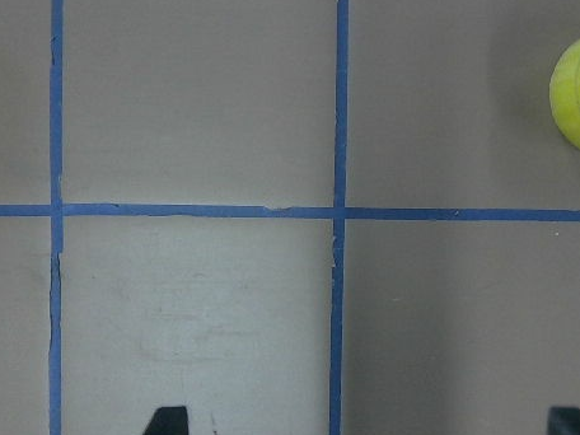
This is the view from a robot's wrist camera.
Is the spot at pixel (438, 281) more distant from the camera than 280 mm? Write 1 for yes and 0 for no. 1
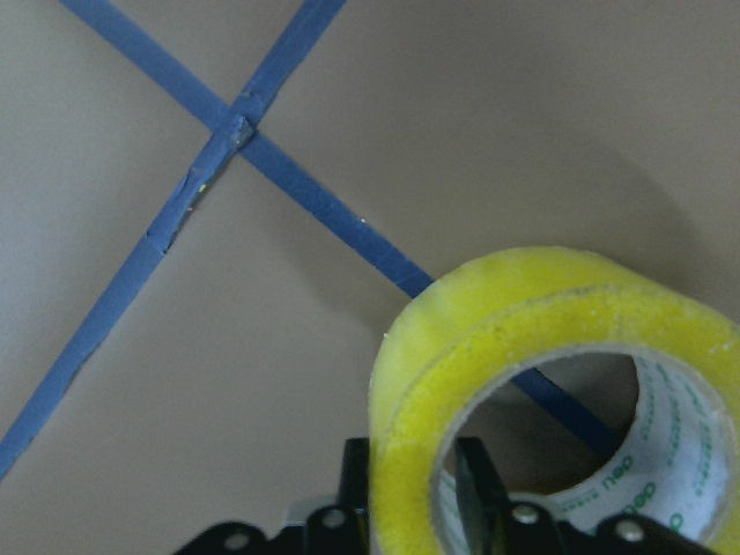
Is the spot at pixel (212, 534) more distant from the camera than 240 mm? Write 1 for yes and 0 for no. 0
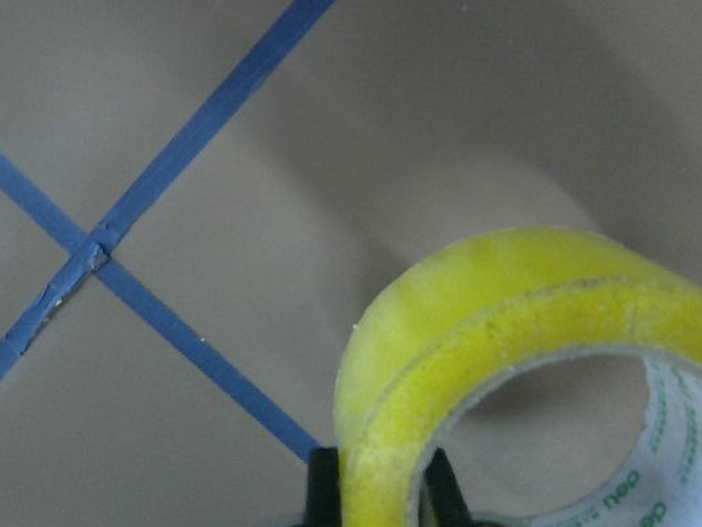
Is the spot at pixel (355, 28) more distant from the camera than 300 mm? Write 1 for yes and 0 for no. 0
